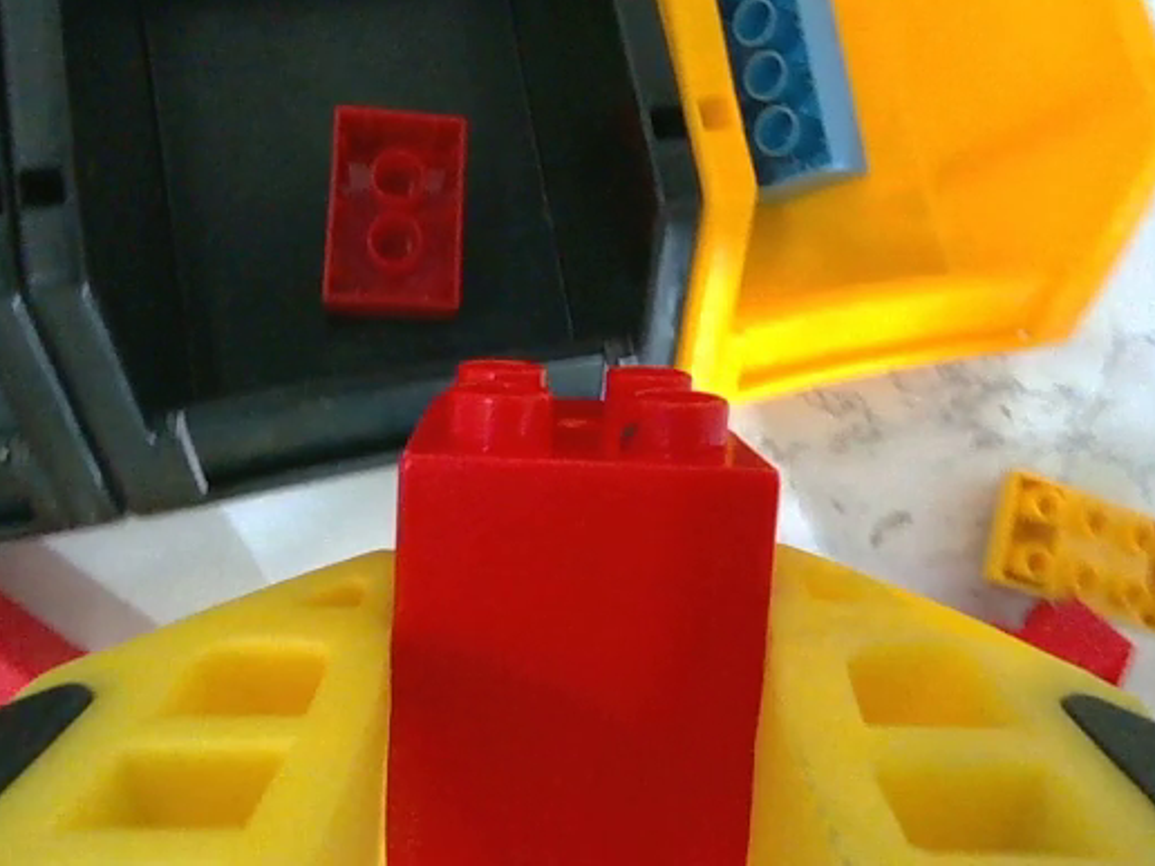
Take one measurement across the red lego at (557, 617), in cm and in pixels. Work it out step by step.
Real span ≈ 3.0 cm
Edges: (396, 610), (767, 627)
Span in the image = √((767 - 396)² + (627 - 610)²) = 371 px
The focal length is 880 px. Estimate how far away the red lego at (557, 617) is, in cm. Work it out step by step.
Depth = focal length × real span / span in the image = 880 × 3.0 / 371 = 7.1 cm
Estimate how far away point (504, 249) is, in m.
0.238
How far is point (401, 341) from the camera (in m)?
0.228
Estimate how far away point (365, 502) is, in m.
0.223
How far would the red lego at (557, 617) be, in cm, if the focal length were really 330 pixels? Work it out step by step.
Depth = focal length × real span / span in the image = 330 × 3.0 / 371 = 2.7 cm
